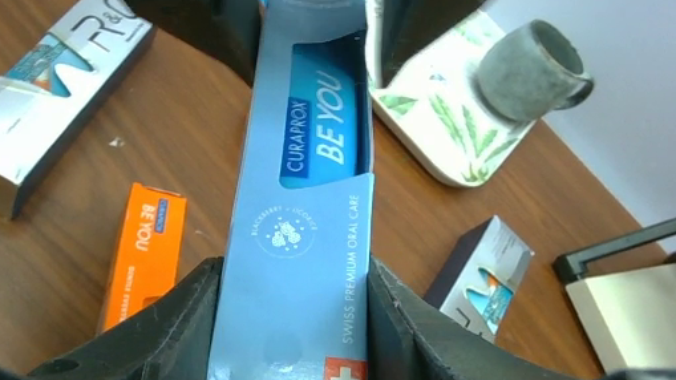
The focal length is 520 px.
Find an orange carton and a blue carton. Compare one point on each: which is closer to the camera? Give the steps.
Orange carton: pixel (142, 277), depth ≈ 27.4 cm
Blue carton: pixel (287, 358), depth ≈ 11.7 cm
Comparison: 11.7 < 27.4
Answer: blue carton
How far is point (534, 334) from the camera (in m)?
0.450
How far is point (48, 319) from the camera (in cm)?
27.8
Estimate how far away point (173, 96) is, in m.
0.391
